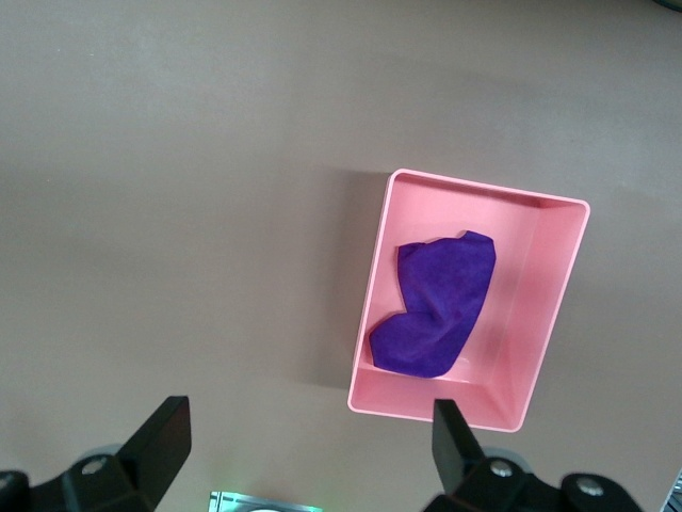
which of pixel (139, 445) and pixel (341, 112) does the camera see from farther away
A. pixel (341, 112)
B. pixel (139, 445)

A.

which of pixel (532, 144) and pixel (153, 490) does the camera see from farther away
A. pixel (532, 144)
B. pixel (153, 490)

A.

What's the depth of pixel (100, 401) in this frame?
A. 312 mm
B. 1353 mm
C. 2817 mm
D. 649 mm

D.

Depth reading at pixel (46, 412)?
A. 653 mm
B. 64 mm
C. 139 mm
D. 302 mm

A.

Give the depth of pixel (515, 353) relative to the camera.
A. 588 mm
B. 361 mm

A.

